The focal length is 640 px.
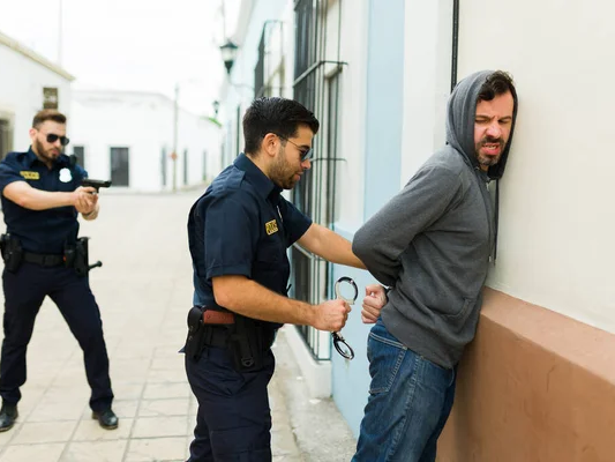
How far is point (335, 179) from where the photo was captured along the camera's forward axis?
13.8ft

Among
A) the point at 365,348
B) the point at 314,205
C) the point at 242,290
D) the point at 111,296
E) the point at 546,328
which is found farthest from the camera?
the point at 111,296

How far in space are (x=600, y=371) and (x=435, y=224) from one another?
2.18ft

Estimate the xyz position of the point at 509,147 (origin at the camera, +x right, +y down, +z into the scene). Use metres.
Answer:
(0.64, -0.27, 2.05)

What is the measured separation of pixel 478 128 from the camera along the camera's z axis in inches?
76.1

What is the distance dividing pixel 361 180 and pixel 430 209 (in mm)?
1742

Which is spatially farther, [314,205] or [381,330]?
[314,205]

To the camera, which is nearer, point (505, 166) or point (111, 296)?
point (505, 166)

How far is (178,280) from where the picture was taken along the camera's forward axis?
9.15 meters

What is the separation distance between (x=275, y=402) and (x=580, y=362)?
3160 millimetres

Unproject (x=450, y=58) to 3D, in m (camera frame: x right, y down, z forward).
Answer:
(0.55, -0.66, 2.47)

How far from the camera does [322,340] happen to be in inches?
190

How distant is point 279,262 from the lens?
2288 millimetres

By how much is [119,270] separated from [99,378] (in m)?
6.15

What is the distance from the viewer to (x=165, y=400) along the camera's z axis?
14.5 feet

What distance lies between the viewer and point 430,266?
1944 mm

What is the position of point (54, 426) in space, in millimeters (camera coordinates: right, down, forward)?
(-1523, 1179, 3899)

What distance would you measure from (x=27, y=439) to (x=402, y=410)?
2677mm

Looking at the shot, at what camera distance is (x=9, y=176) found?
371 centimetres

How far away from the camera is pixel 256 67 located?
8.67 m

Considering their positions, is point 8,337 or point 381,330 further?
point 8,337

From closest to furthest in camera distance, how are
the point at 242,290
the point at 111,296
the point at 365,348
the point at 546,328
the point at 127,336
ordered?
the point at 546,328 < the point at 242,290 < the point at 365,348 < the point at 127,336 < the point at 111,296

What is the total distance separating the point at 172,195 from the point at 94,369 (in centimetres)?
2969
